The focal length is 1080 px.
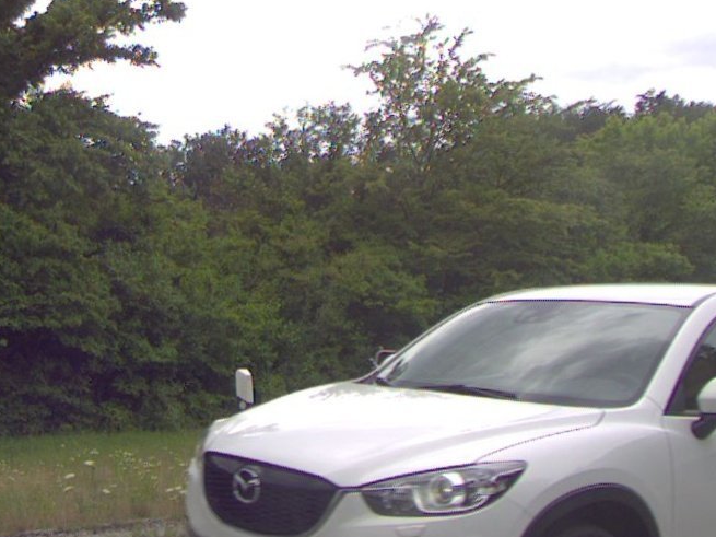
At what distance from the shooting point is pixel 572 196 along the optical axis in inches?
1206

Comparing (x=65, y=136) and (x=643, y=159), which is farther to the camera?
(x=643, y=159)

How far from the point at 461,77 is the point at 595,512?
76.1 ft

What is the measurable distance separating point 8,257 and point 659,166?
2596 cm

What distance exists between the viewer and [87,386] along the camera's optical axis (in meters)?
19.0

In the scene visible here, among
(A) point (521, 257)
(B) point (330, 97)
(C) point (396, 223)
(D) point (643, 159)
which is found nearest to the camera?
(C) point (396, 223)

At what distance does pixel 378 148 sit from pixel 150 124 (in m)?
8.47

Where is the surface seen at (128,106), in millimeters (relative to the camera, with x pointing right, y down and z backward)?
(-5129, -3506, -23835)

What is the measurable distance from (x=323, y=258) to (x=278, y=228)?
85.0 inches

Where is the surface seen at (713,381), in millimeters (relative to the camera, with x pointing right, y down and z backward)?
(1646, 525, -5683)

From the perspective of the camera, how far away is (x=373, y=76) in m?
28.6

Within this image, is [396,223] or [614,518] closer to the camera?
[614,518]

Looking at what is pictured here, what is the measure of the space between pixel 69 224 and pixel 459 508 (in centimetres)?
1399

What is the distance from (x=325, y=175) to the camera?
26585 millimetres

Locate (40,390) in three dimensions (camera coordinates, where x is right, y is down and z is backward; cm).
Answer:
(-531, 200, -1758)

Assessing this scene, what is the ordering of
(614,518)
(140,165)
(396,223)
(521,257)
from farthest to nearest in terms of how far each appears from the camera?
(521,257)
(396,223)
(140,165)
(614,518)

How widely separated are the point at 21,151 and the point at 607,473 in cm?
1453

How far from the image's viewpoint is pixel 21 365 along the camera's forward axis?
1754 centimetres

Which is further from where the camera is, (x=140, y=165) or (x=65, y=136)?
(x=140, y=165)

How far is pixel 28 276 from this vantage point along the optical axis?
674 inches

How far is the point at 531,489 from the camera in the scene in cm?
523

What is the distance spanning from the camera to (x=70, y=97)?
22.8 m

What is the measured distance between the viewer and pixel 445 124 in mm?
26555
